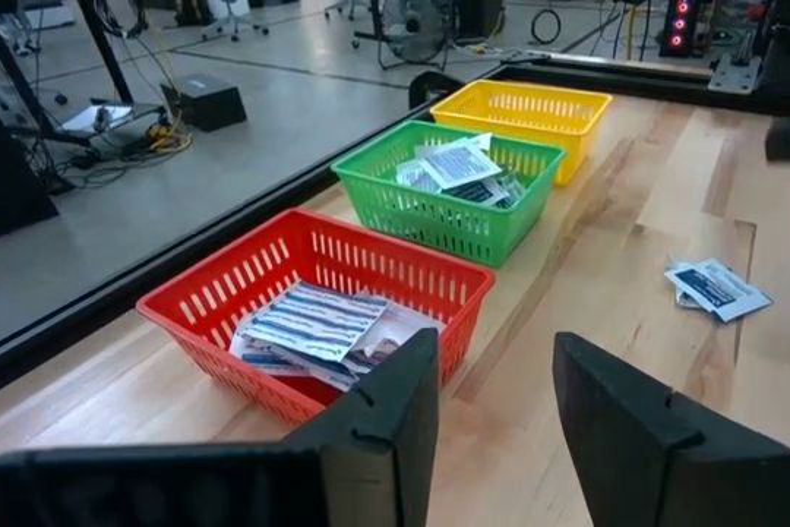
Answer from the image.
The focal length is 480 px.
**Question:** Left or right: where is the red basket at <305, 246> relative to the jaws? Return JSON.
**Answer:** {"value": "left"}

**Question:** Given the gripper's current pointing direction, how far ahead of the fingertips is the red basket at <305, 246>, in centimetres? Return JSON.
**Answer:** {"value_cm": 20.1}

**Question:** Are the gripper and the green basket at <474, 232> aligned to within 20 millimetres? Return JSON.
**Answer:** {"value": false}

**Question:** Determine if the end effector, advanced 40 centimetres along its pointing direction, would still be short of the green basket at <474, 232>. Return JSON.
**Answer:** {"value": false}

